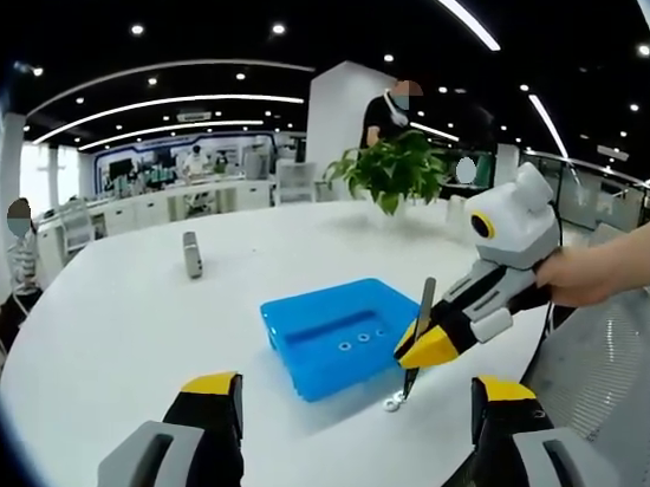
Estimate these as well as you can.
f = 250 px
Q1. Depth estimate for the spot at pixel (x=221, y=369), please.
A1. About 24.1 centimeters.

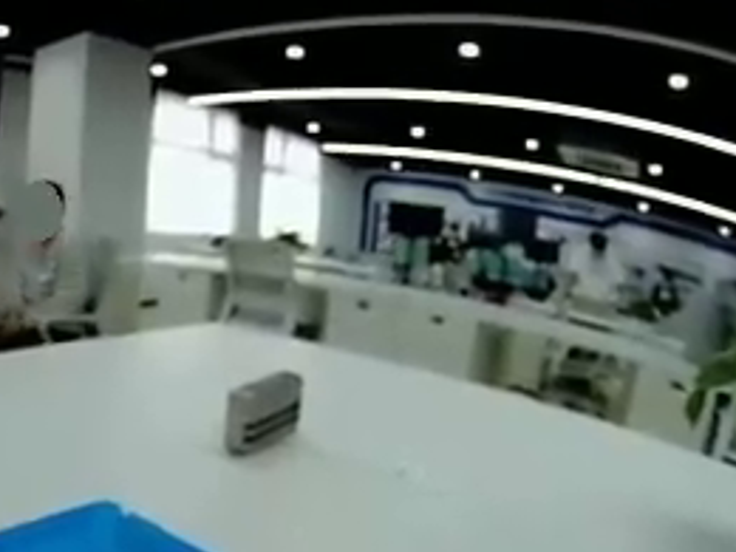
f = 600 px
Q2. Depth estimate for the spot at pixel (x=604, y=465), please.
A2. About 78.3 centimeters.

